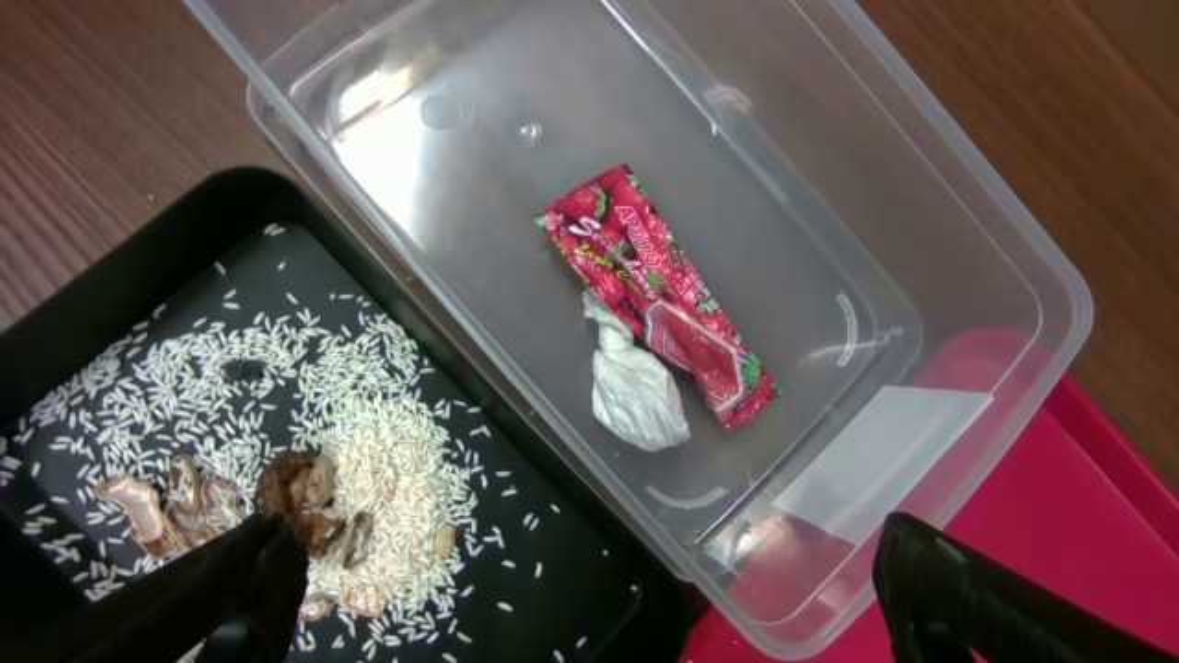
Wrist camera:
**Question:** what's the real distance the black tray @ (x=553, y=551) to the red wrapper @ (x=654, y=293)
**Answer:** 12.8 centimetres

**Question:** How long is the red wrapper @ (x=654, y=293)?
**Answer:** 13.5 centimetres

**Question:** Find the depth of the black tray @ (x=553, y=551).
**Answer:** 27.5 centimetres

